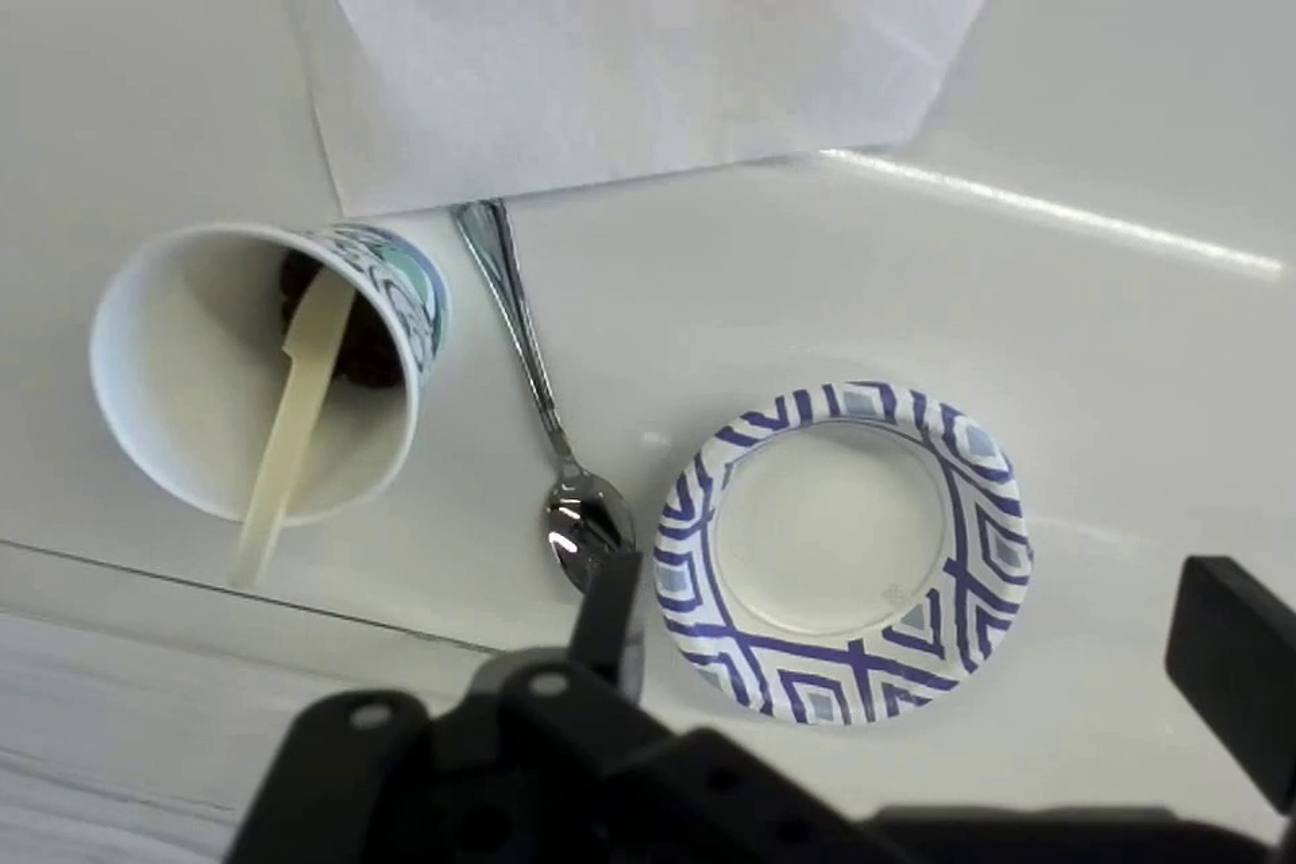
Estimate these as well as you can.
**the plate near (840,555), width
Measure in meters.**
I'd estimate 0.148 m.

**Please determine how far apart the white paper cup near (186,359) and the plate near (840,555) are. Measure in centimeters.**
Close to 25.8 cm.

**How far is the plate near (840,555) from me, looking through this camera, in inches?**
Looks like 16.8 in.

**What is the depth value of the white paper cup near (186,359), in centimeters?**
Maybe 31.2 cm.

